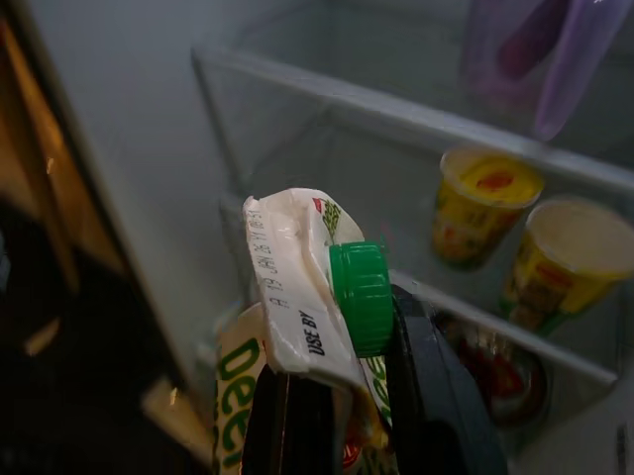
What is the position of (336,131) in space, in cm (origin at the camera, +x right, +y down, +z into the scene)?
(3.0, -15.3, 63.0)

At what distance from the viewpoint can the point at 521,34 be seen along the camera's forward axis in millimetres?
268

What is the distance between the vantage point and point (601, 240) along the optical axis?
1.036 feet

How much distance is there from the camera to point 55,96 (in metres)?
0.306

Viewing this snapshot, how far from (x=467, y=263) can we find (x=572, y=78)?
21.2 centimetres

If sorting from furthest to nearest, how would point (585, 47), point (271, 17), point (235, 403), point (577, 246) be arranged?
point (271, 17)
point (577, 246)
point (585, 47)
point (235, 403)

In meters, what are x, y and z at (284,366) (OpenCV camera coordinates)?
(-0.005, 0.022, 0.065)

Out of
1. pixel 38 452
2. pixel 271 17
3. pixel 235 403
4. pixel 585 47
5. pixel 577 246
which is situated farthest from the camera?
pixel 38 452

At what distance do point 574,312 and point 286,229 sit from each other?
1.042ft

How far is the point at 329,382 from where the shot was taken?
69 millimetres

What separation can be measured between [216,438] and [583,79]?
0.838ft

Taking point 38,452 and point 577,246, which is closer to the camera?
point 577,246

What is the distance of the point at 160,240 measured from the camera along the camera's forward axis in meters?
0.450

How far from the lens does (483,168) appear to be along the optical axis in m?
0.374

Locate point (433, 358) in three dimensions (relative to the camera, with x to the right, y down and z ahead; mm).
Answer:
(22, 25, 76)

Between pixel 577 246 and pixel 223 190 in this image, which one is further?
pixel 223 190

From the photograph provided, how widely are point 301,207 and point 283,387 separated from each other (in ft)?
0.159

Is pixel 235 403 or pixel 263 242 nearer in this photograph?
pixel 263 242

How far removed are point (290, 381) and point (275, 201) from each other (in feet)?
0.168

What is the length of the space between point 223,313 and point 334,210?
532 millimetres

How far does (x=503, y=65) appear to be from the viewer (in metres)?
0.287

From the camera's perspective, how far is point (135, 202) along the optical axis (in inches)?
15.75

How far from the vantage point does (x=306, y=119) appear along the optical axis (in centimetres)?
58.9
